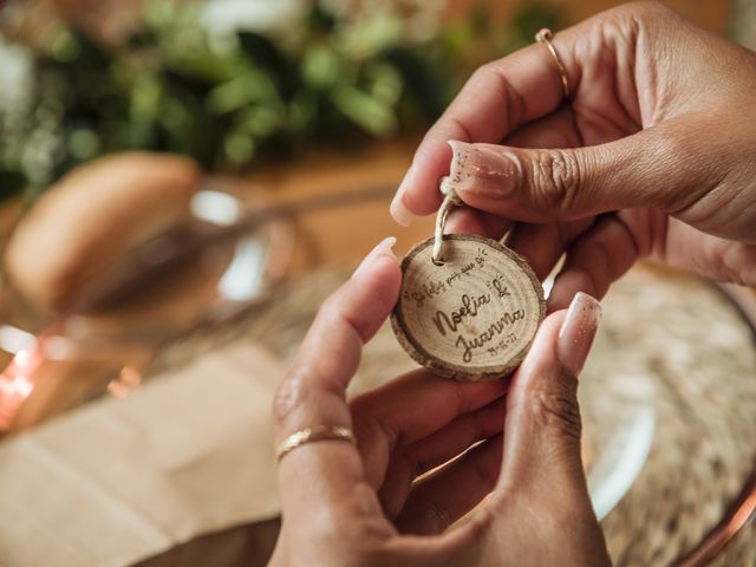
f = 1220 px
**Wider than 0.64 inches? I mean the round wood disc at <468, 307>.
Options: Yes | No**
Yes

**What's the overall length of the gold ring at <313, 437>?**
0.7 inches

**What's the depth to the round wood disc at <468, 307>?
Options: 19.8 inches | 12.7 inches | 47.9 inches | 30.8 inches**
12.7 inches

